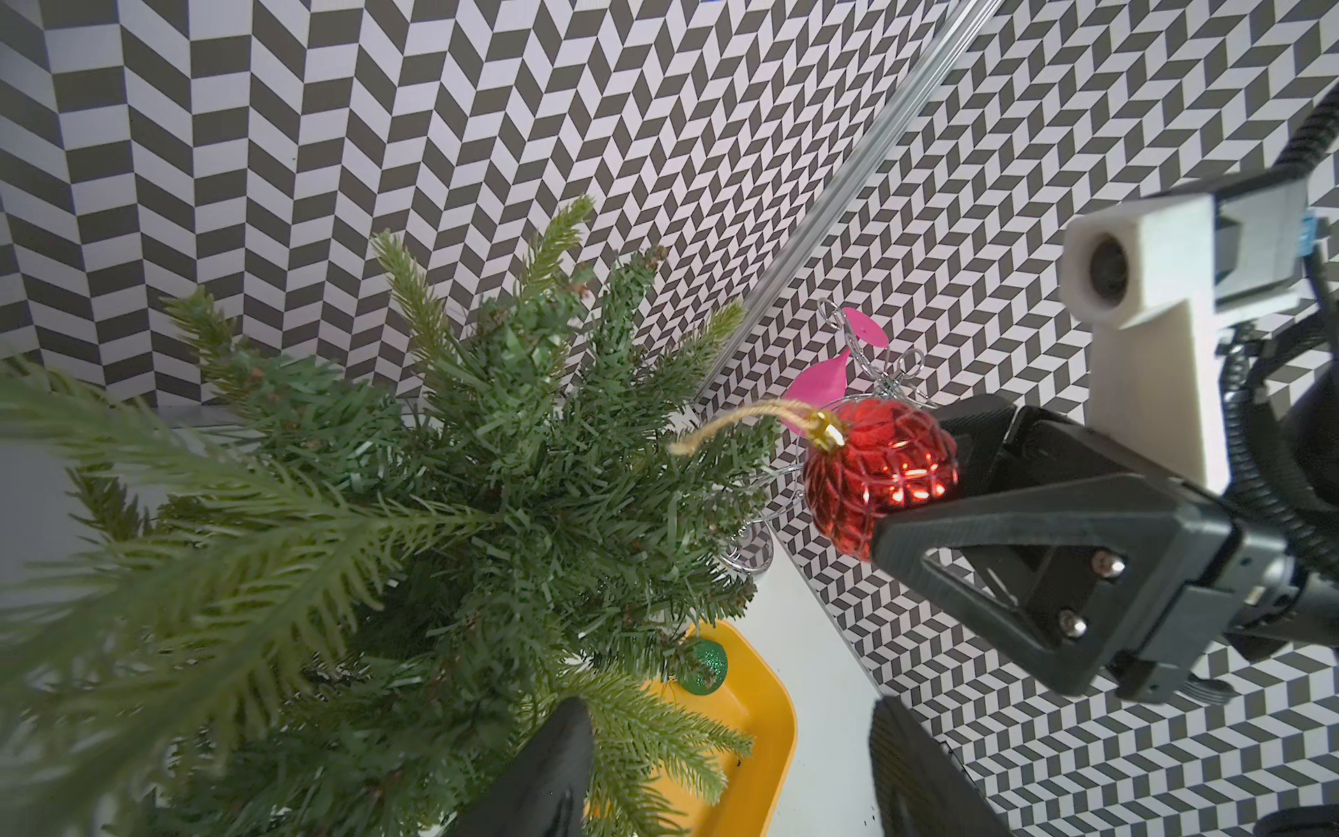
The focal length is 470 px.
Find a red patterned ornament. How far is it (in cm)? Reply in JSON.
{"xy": [881, 463], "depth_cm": 15.2}
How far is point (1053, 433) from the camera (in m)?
0.180
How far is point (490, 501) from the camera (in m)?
0.149
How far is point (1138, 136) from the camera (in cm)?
51.6
